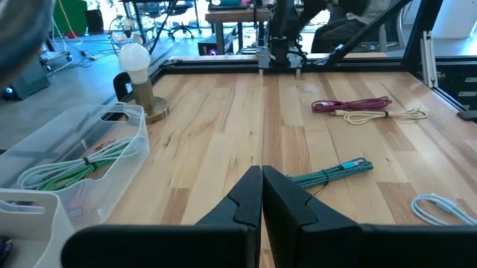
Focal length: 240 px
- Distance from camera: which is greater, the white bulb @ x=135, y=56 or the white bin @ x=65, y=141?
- the white bulb
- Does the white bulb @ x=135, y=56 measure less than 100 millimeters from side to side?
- yep
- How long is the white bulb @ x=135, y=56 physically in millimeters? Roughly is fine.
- 77 millimeters
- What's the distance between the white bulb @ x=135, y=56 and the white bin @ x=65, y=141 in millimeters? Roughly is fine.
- 194 millimeters
